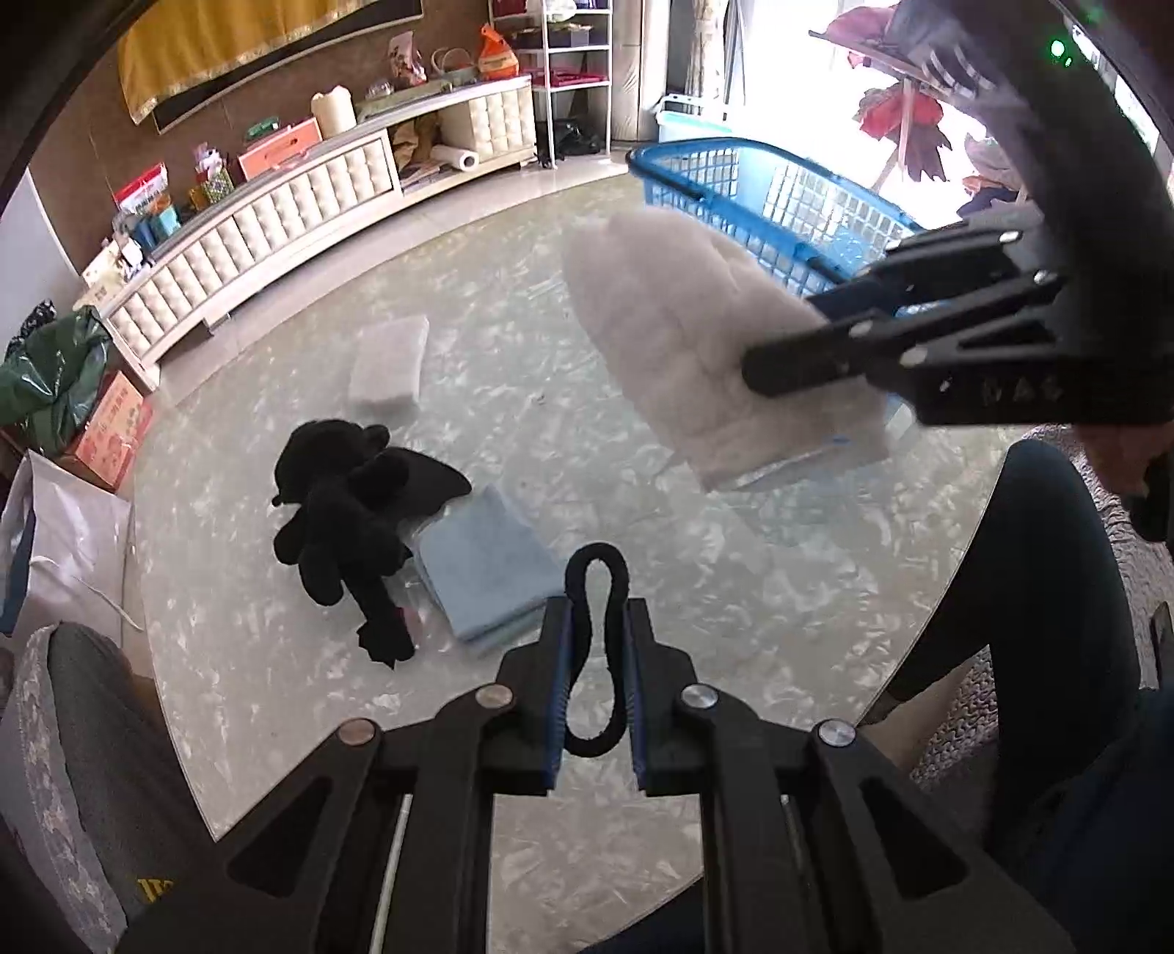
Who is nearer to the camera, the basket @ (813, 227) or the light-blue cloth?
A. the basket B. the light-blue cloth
B
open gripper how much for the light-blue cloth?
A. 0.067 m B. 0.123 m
A
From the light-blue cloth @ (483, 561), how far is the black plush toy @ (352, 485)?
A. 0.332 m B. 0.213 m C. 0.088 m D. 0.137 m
C
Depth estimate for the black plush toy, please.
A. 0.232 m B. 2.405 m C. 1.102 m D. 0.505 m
A
